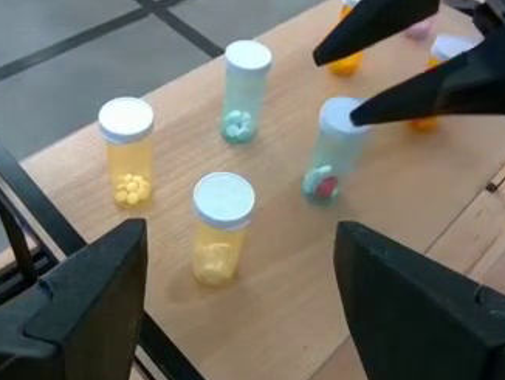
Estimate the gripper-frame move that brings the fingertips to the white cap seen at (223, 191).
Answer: Left by 0.2 cm; down by 3.2 cm; forward by 10.2 cm
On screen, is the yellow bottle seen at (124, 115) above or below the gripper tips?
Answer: Above
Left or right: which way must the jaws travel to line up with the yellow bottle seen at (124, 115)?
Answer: left
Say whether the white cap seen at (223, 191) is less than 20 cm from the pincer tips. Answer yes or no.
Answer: Yes
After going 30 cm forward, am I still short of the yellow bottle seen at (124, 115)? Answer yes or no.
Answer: No
